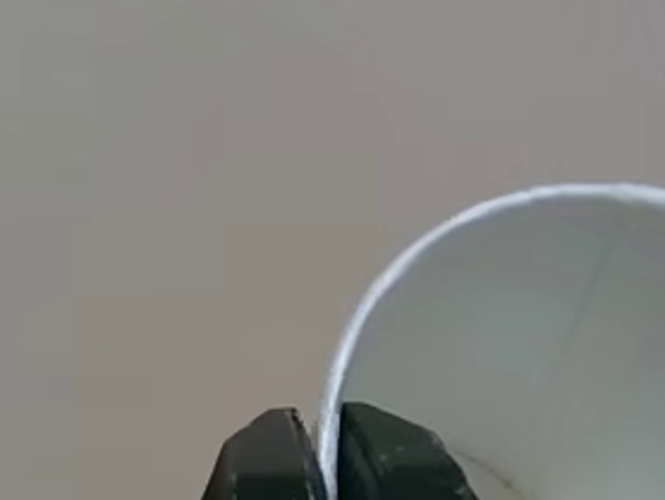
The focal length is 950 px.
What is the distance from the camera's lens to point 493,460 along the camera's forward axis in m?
0.16

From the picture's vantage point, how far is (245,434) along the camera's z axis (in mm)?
82

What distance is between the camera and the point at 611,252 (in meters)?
0.11

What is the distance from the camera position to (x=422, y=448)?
0.08 meters

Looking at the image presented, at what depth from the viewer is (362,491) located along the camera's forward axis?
0.07 meters

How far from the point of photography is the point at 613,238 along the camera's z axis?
107mm
